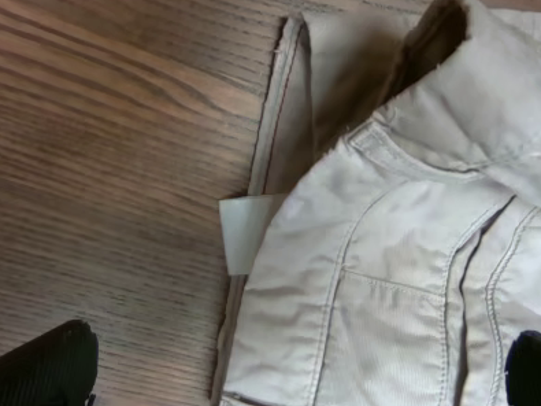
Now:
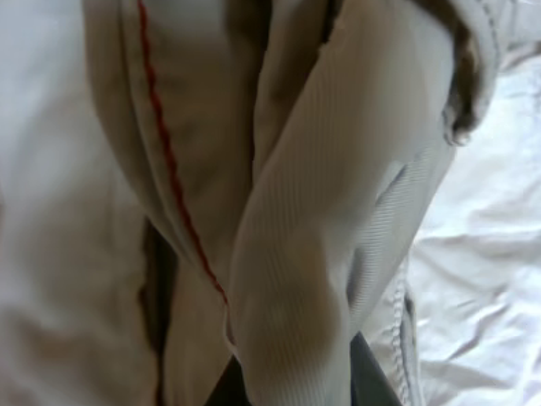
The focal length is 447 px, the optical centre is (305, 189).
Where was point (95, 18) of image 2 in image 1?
out of view
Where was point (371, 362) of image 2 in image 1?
on the gripper
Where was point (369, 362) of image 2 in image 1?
on the gripper
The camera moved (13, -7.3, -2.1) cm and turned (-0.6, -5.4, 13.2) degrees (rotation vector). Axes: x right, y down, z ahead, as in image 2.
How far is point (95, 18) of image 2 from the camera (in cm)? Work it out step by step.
In image 1: out of view, so can't triangulate
Depth by eye ≈ 18.5 cm
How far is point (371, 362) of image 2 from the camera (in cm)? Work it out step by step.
In image 1: it moves with the camera, so can't triangulate
Depth by eye ≈ 7.5 cm
